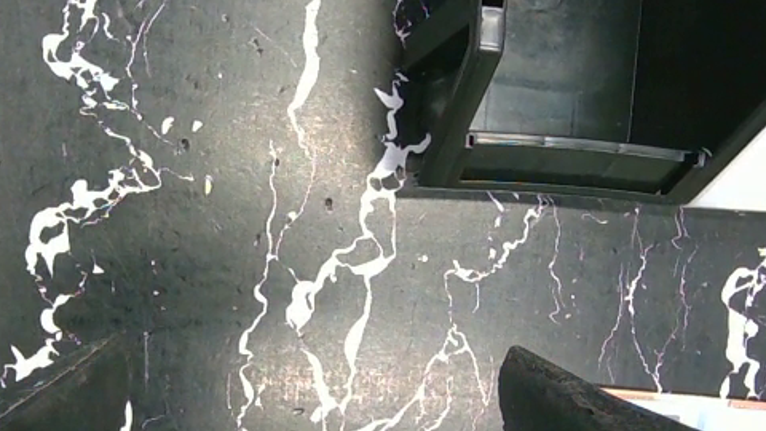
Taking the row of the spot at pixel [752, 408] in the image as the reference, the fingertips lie above it.
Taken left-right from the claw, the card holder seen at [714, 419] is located 19.5 centimeters to the right.
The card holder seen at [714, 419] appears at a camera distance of 30.3 centimeters.
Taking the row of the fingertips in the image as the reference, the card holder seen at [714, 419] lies below it.
